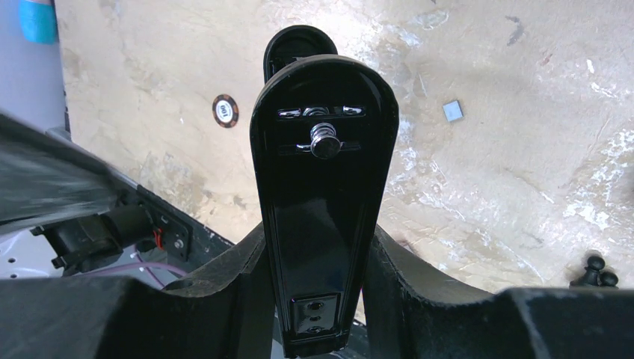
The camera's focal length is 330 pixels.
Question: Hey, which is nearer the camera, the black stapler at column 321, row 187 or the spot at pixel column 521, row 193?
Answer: black stapler at column 321, row 187

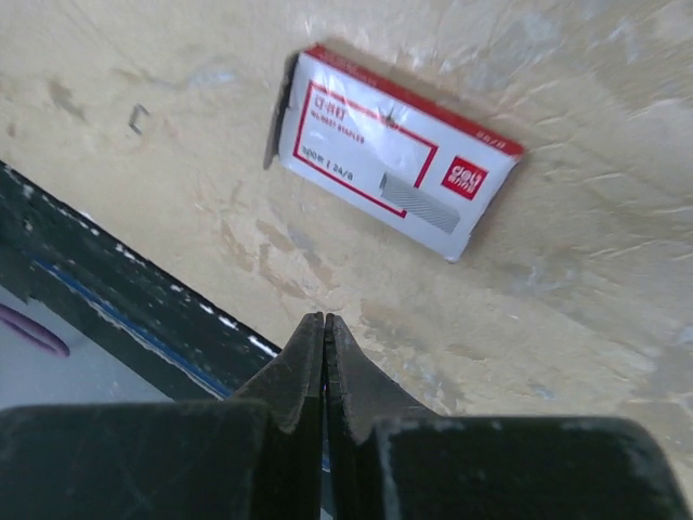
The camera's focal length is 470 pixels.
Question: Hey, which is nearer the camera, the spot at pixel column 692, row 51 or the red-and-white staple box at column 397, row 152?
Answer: spot at pixel column 692, row 51

